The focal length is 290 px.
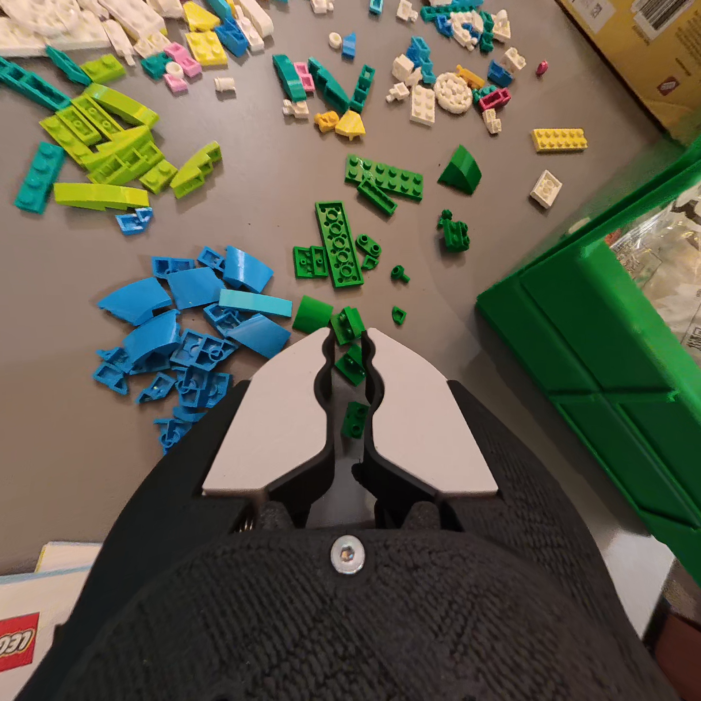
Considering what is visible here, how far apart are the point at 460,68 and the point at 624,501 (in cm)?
30.0

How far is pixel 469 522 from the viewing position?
0.058 meters

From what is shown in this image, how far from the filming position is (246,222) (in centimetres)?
15.0

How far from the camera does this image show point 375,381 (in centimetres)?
9.7

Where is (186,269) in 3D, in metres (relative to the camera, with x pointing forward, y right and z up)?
(0.138, -0.077, 0.038)

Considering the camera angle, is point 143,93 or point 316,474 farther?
point 143,93

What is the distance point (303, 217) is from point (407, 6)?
0.172m

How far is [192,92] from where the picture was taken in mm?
153

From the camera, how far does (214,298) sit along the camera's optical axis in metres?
0.135

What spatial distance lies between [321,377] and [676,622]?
5.459ft

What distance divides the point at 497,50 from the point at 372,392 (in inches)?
11.18

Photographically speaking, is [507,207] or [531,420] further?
[507,207]

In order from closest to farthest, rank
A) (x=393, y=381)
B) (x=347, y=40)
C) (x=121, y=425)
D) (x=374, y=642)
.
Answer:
1. (x=374, y=642)
2. (x=393, y=381)
3. (x=121, y=425)
4. (x=347, y=40)

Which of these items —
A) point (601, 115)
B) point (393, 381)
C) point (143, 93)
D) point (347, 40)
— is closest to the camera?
point (393, 381)

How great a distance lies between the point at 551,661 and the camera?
0.039 m

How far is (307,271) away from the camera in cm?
15.3

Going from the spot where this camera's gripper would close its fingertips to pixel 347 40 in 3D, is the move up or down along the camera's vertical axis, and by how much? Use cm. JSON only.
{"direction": "up", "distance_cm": 18.1}

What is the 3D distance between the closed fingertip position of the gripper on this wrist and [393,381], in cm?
5.4

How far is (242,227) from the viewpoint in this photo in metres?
0.149

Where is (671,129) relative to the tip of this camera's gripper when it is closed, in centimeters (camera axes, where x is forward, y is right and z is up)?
(10.9, 27.6, 18.2)

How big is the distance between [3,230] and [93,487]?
113 mm

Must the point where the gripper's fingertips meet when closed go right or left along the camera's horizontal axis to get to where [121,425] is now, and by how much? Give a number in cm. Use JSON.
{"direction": "left", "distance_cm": 9.4}

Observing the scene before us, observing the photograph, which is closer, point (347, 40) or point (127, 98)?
point (127, 98)

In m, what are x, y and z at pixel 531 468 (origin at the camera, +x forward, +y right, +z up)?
(0.068, 0.042, -0.027)

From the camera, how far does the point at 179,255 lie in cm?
13.9

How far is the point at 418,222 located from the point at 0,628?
0.245m

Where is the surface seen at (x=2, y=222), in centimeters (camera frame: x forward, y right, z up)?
(12.3, -14.5, 5.3)
